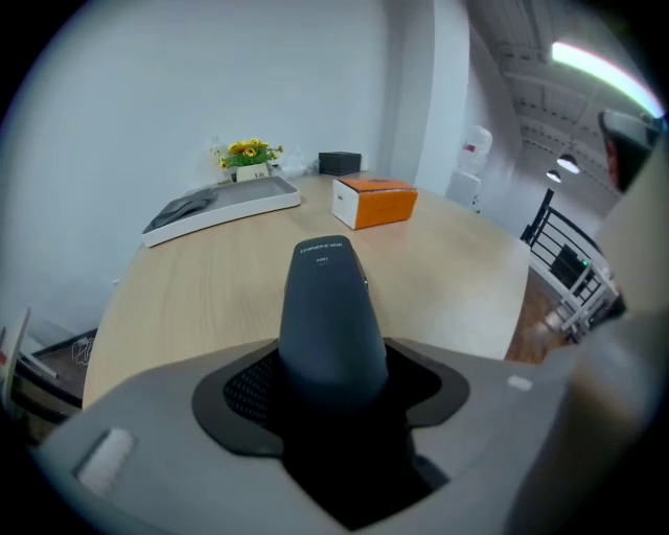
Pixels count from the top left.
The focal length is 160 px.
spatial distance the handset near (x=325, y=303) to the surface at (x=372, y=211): 226mm
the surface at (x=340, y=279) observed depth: 112mm
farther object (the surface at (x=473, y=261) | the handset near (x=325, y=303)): The surface at (x=473, y=261)
